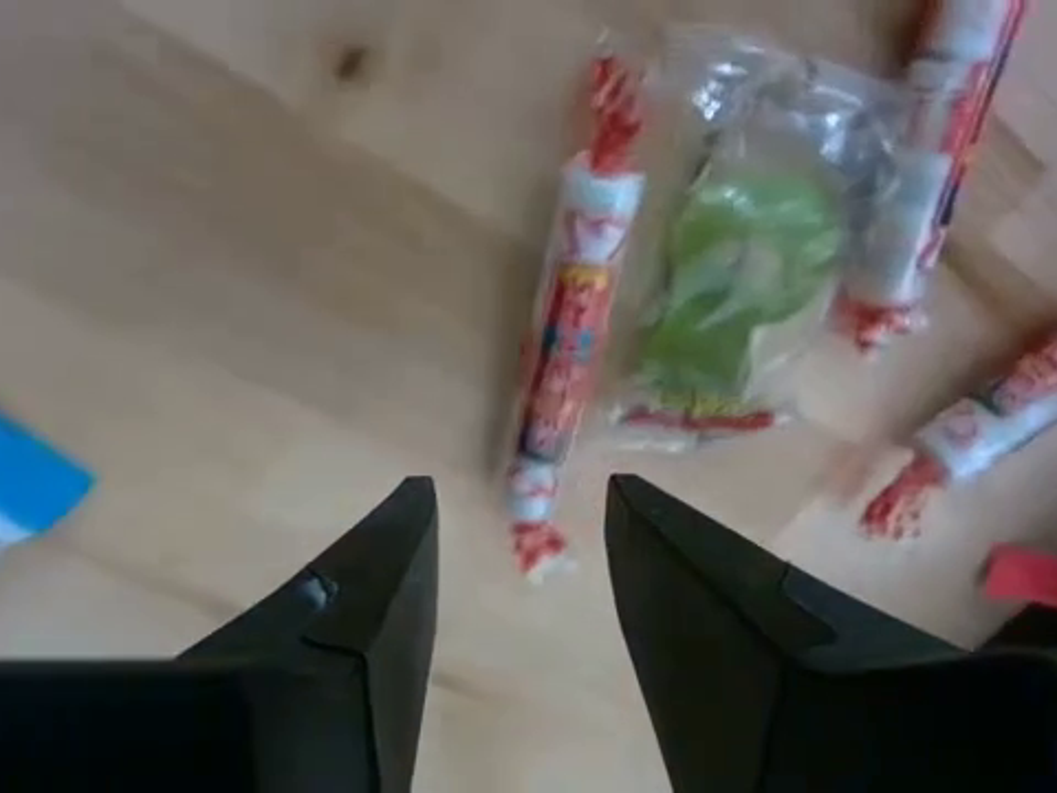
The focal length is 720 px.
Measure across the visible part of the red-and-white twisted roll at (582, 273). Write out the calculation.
Actual span ~ 9.4 cm
Opposite edges: (519, 566), (627, 71)
Span in pixels = sqrt((627 - 519)**2 + (566 - 71)**2) = 507 px
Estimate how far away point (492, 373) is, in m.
0.126
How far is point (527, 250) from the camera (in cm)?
11.6
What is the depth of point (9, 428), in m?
0.116
